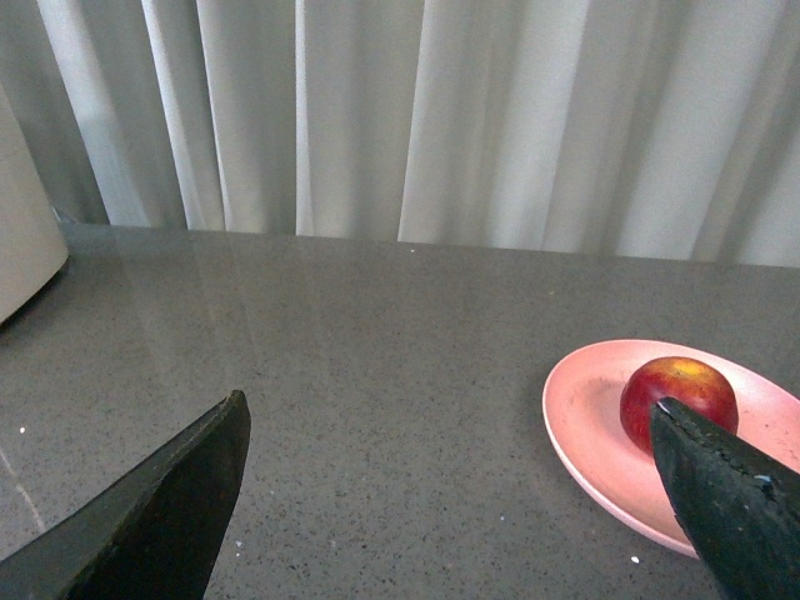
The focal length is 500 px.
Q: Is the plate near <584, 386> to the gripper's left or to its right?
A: Right
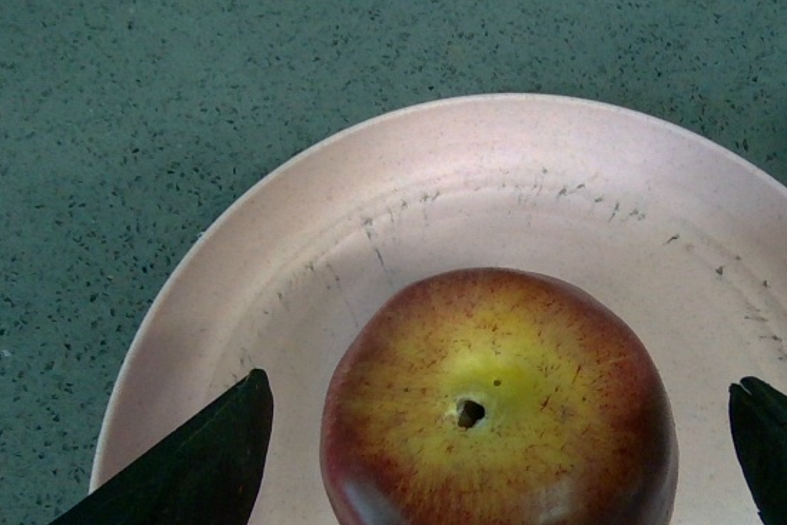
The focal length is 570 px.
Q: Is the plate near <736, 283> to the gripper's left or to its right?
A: Right
